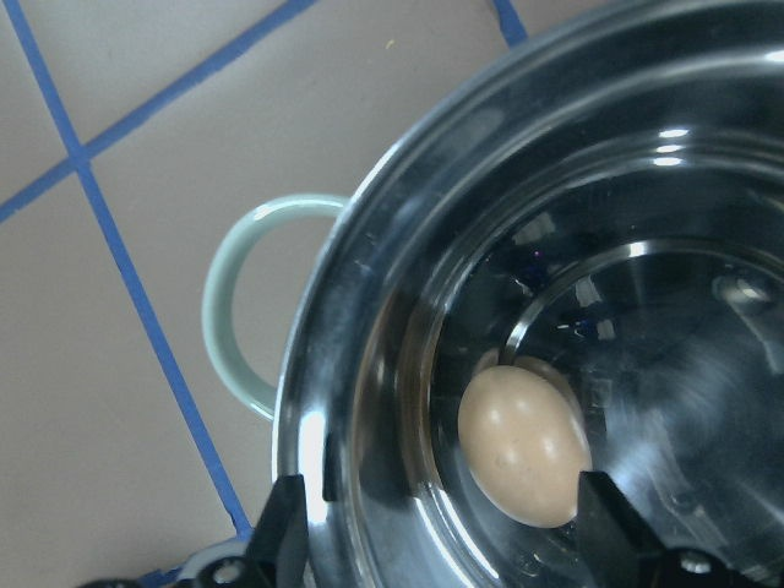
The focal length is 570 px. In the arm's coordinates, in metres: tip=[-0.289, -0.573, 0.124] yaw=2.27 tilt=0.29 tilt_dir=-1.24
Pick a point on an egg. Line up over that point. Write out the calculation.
Egg: pixel (523, 446)
Where the gripper would land: (467, 447)
Offset right in the image ≈ 0.020 m
Offset up in the image ≈ 0.001 m
Image right, in the arm's axes = (cos(yaw), sin(yaw)) = (cos(2.27), sin(2.27)) = (-0.644, 0.765)
Image up, in the arm's axes = (-sin(yaw), cos(yaw)) = (-0.765, -0.644)
Move = offset right × image right + offset up × image up = 0.020 × (-0.644, 0.765) + 0.001 × (-0.765, -0.644) = (-0.014, 0.015) m
New position = tip + move = (-0.289, -0.573) + (-0.014, 0.015) = (-0.303, -0.558) m
Distance to move = √((-0.014)² + 0.015²) = 0.021 m
Lined up before moving (within 0.02 m)? 0.021 ≥ 0.02, so no
